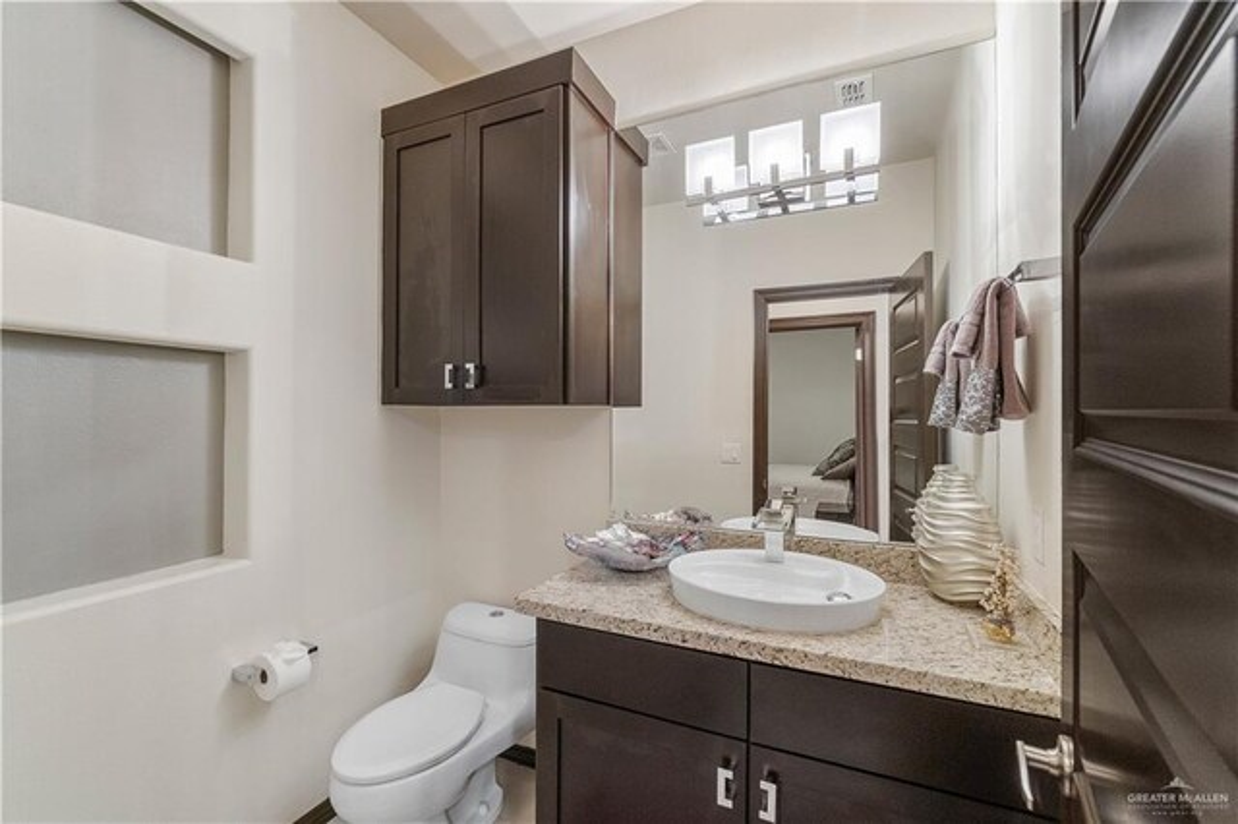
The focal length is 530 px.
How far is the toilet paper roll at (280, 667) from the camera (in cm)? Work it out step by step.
Endpoints: (251, 684), (317, 650)
True size ≈ 21.4 cm
Size in pixels = √((317 - 251)² + (684 - 650)²) = 74 px
Depth = focal length · true size / size in pixels = 530 · 21.4 / 74 = 153.3 cm
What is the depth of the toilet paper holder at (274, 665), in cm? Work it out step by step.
Endpoints: (242, 685), (317, 645)
True size ≈ 24.1 cm
Size in pixels = √((317 - 242)² + (685 - 645)²) = 85 px
Depth = focal length · true size / size in pixels = 530 · 24.1 / 85 = 150.3 cm
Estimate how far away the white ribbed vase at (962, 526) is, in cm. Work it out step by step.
Endpoints: (943, 464), (970, 605)
True size ≈ 34.7 cm
Size in pixels = √((970 - 943)² + (605 - 464)²) = 144 px
Depth = focal length · true size / size in pixels = 530 · 34.7 / 144 = 127.7 cm
